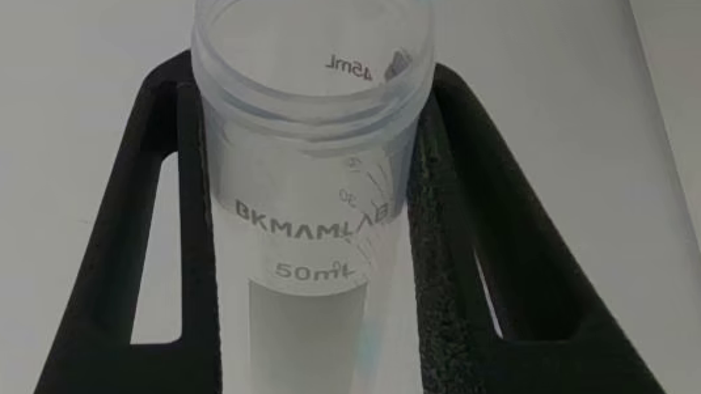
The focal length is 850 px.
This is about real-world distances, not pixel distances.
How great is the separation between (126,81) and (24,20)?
0.164 ft

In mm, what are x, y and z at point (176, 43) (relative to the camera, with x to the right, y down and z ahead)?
(-73, -64, 345)

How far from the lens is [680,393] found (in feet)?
1.271

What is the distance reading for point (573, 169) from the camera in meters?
0.381

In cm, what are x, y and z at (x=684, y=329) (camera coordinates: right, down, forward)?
(14.0, 5.5, 38.9)

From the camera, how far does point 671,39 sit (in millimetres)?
398

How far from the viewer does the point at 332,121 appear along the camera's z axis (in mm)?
106

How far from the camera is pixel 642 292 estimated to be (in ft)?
1.266

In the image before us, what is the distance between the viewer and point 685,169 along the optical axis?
0.413m

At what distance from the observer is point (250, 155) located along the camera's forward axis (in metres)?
0.111

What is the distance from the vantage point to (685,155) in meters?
0.410

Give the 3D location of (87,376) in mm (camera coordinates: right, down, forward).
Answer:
(-24, 16, 76)

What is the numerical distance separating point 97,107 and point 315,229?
0.242 m

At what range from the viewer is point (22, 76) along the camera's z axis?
33.0cm
